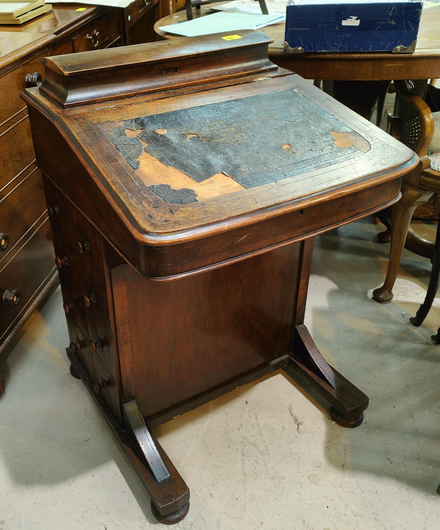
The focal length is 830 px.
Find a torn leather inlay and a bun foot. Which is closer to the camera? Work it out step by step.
Torn leather inlay: pixel (238, 140), depth ≈ 126.8 cm
Bun foot: pixel (170, 516), depth ≈ 142.4 cm
Depths: 126.8 < 142.4
Answer: torn leather inlay
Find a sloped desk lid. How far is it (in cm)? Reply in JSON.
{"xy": [215, 139], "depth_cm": 126.2}
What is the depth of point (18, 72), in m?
1.606
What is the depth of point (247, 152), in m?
1.243
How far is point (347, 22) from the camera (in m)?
1.562
